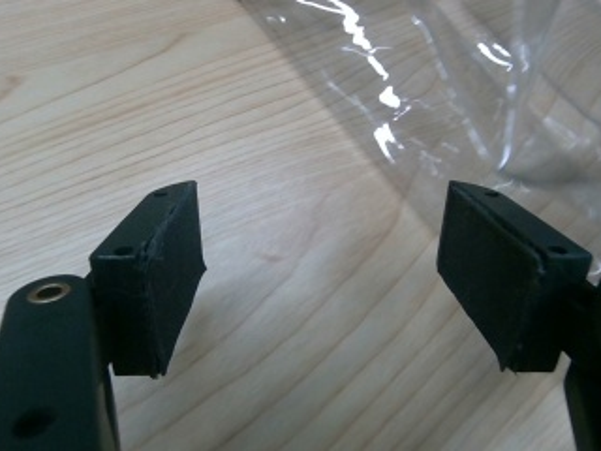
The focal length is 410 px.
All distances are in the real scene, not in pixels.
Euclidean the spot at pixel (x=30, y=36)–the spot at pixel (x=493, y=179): 19 cm
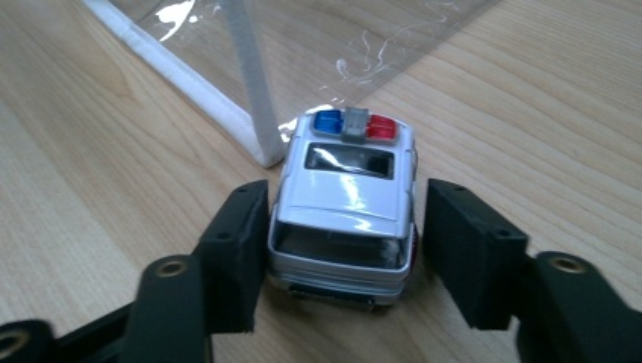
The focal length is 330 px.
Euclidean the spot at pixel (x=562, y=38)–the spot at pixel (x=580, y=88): 4 cm
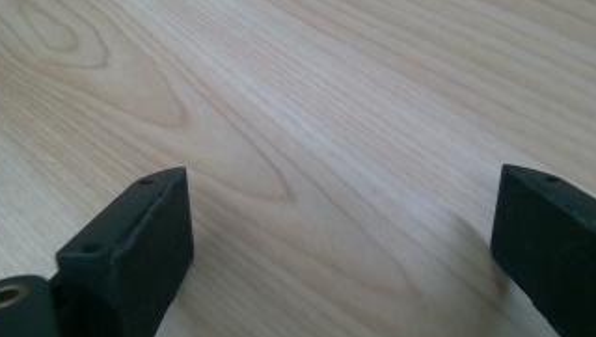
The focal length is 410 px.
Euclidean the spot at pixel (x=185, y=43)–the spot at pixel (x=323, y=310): 10 cm
